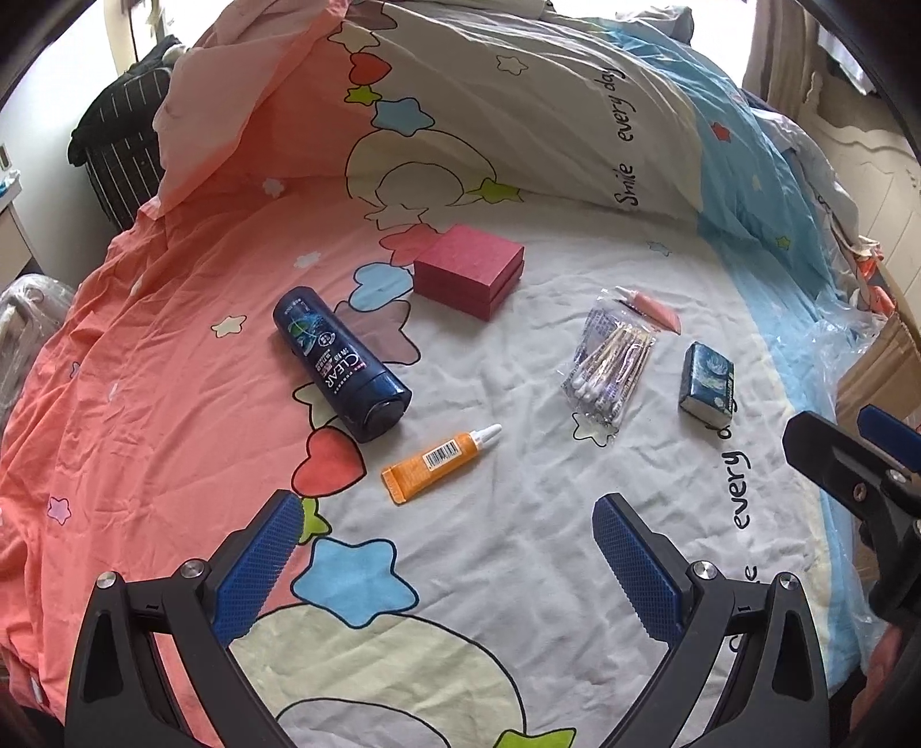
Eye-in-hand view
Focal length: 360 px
**Question:** To tow the dark blue tube over to the blue starry tissue pack, which way should the robot drag it, left or right?
A. right
B. left
**Answer:** A

**Question:** Pulling the blue starry tissue pack to centre it in the picture: is the trailing edge its right or left side?
A. left
B. right
**Answer:** B

